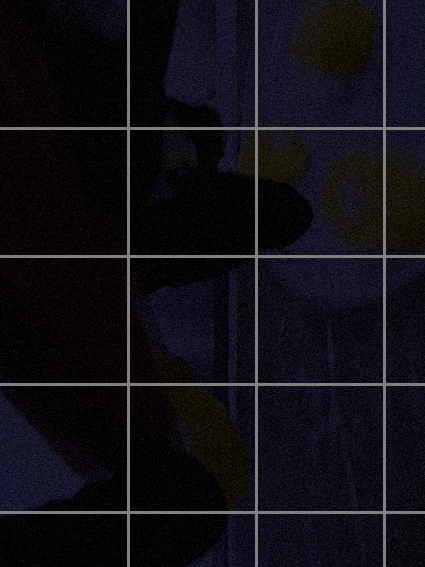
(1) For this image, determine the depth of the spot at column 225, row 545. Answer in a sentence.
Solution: The depth of the spot at column 225, row 545 is 0.520 m.
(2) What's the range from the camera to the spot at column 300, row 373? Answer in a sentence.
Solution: The depth of the spot at column 300, row 373 is 0.319 m.
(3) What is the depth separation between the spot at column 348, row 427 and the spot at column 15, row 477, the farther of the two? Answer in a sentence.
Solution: From the viewpoint, the spot at column 15, row 477 is farther than the spot at column 348, row 427 by approximately 0.258 m.
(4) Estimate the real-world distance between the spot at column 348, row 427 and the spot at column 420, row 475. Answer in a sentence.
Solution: A string stretched from the spot at column 348, row 427 to the spot at column 420, row 475 would measure 0.056 m.
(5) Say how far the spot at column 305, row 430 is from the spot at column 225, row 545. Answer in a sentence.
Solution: Measured in 3D, the distance from the spot at column 305, row 430 to the spot at column 225, row 545 is 0.286 m.
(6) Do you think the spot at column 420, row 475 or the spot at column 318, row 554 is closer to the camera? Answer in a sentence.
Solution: In the comparison between the spot at column 420, row 475 and the spot at column 318, row 554, the closer to the camera is the spot at column 420, row 475.
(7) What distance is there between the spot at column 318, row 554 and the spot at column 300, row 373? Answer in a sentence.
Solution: In the real scene, the spot at column 318, row 554 and the spot at column 300, row 373 are separated by 0.114 m, point to point.
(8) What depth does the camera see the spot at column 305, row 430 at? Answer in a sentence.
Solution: Along the camera's viewing axis, the spot at column 305, row 430 is 0.313 m out.
